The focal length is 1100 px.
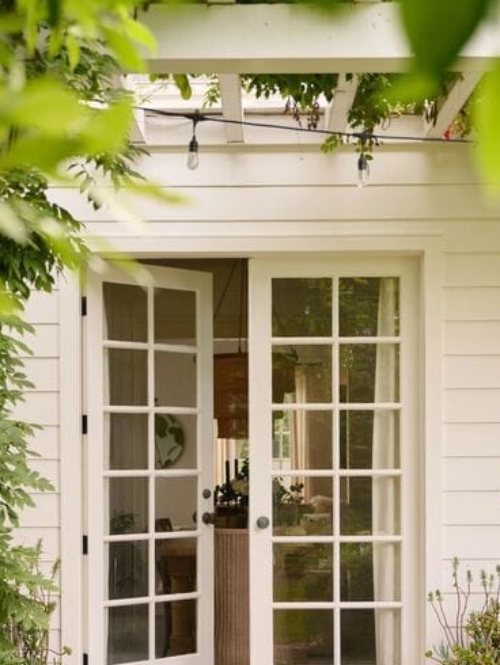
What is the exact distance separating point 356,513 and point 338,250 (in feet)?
3.90

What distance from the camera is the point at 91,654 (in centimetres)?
473

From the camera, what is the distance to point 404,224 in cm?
481

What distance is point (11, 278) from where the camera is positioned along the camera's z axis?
2.80m

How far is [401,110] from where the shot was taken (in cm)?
465

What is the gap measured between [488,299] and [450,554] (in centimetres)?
112

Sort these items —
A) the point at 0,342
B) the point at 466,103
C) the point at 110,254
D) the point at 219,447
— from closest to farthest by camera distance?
the point at 110,254 → the point at 0,342 → the point at 466,103 → the point at 219,447

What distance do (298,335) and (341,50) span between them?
2006mm

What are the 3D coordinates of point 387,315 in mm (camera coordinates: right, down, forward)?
(623, -76, 4975)

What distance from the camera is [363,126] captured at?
4667mm

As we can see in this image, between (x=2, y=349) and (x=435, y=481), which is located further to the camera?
(x=435, y=481)

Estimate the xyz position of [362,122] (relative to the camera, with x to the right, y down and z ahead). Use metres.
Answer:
(0.46, -0.85, 4.52)

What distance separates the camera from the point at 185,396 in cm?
522

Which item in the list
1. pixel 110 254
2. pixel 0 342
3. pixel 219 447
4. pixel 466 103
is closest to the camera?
pixel 110 254

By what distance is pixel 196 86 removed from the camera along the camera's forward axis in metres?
5.01

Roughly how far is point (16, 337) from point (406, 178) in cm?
184

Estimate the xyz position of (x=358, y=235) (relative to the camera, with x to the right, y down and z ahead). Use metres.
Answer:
(0.47, -0.42, 4.80)

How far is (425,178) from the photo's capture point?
15.9 ft

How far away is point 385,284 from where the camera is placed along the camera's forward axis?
16.3 ft

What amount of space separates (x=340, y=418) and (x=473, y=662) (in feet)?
4.01

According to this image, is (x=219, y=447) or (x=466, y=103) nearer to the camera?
(x=466, y=103)

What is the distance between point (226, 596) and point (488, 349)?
187cm
